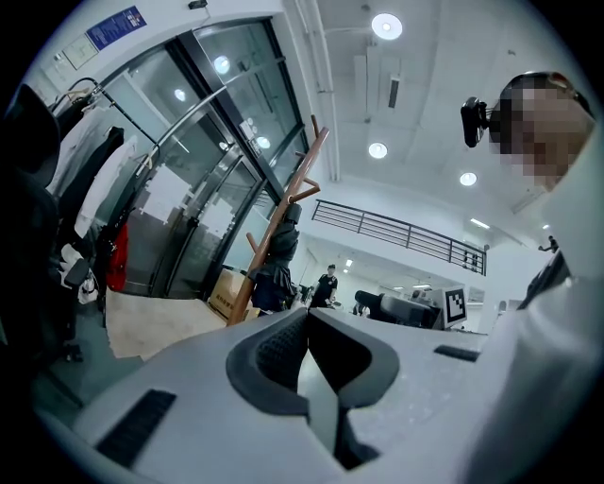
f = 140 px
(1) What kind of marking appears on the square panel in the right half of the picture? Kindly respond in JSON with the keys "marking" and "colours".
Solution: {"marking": "blocky square marker pattern", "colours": ["black", "white"]}
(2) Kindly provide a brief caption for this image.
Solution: Fisheye view of an indoor workspace
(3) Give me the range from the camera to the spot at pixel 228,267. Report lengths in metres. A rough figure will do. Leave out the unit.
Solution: 2.4
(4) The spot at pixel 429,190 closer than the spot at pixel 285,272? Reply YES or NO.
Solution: NO
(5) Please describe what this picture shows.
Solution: The picture is a wide-angle indoor view of a bright room with glass doors, hanging clothes, a leaning wooden stand, an upper-level railing, and a person with a blurred face close to the camera on the right.
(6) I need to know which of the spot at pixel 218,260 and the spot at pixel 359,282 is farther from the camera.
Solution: spot at pixel 359,282
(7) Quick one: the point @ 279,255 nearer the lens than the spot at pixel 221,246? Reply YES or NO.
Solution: YES
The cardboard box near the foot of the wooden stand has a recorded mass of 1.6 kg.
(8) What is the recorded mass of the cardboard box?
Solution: The recorded mass of the cardboard box is 1.6 kg.
